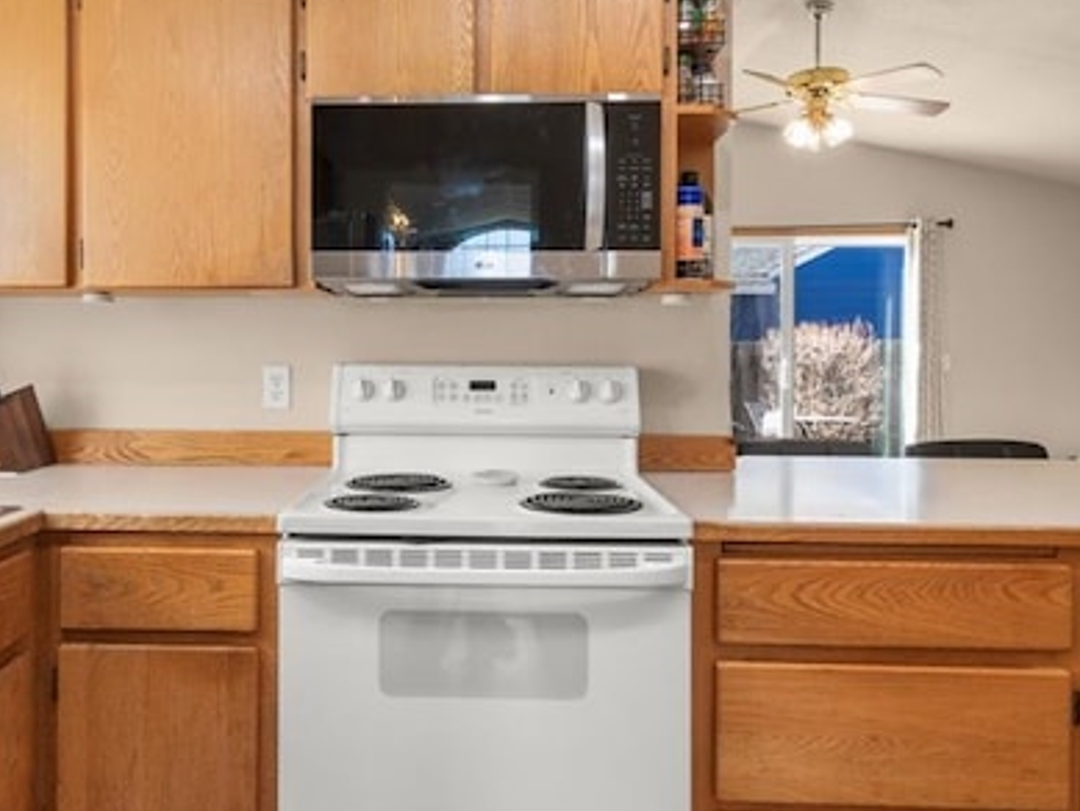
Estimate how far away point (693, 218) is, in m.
2.092
